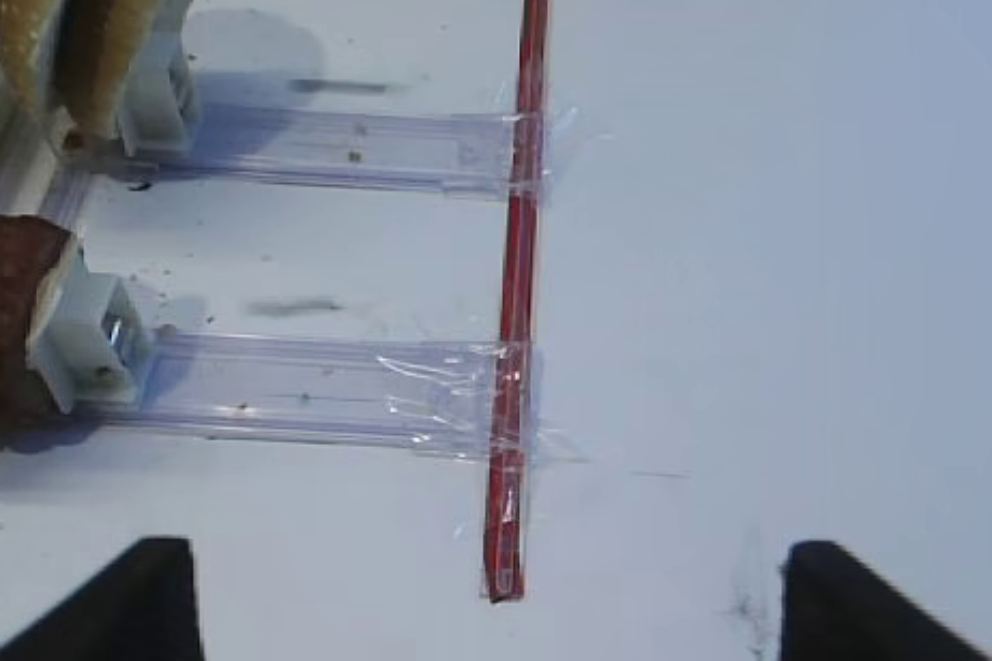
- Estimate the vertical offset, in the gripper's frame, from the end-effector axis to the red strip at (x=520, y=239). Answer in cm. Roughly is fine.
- The gripper should go 3cm down.
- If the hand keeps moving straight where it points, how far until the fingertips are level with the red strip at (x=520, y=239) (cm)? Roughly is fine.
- The red strip at (x=520, y=239) is 26cm ahead.
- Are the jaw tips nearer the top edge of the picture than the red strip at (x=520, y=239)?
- No.
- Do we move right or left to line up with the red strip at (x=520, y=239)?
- Easy: right.
